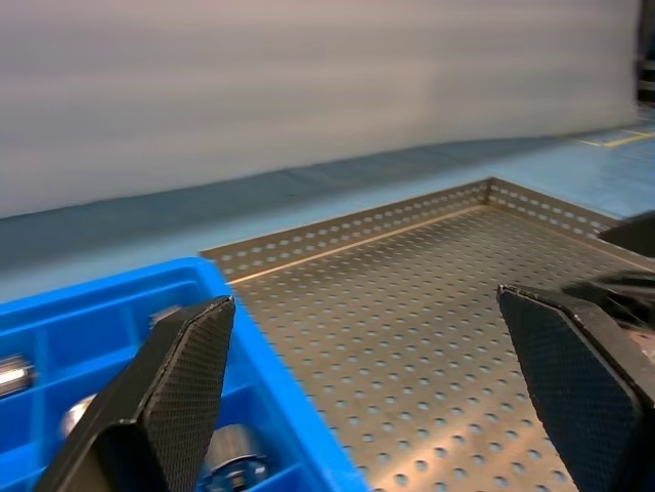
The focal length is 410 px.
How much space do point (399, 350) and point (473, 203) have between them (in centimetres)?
29.7

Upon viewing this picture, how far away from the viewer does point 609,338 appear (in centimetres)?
7.0

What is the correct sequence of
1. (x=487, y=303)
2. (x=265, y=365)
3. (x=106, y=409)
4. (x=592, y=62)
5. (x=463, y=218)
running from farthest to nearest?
(x=592, y=62) > (x=463, y=218) > (x=487, y=303) > (x=265, y=365) > (x=106, y=409)

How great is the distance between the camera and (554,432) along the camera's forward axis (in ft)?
0.267

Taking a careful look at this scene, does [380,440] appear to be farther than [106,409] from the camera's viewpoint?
Yes

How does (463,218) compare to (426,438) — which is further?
(463,218)

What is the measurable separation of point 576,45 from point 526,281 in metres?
0.727

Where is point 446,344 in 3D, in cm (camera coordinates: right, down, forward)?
(9.0, 7.2, 30.8)

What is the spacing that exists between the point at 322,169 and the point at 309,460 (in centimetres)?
52.8

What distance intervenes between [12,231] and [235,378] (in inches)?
14.84

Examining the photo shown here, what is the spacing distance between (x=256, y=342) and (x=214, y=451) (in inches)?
2.30

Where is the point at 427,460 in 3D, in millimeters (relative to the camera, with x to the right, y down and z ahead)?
(55, 118, 225)

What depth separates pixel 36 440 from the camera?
18.3 centimetres

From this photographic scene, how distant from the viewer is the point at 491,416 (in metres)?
0.253

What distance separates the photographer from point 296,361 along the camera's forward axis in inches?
11.33

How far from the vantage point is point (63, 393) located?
0.220 meters

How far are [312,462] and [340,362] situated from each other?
12.6 centimetres

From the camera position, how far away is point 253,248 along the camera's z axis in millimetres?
385

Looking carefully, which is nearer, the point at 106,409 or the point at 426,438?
the point at 106,409

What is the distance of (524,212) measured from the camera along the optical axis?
505 millimetres

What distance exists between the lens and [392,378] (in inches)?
10.90

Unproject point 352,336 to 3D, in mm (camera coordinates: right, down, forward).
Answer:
(18, 66, 313)

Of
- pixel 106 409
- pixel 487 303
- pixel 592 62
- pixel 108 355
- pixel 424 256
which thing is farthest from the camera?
pixel 592 62
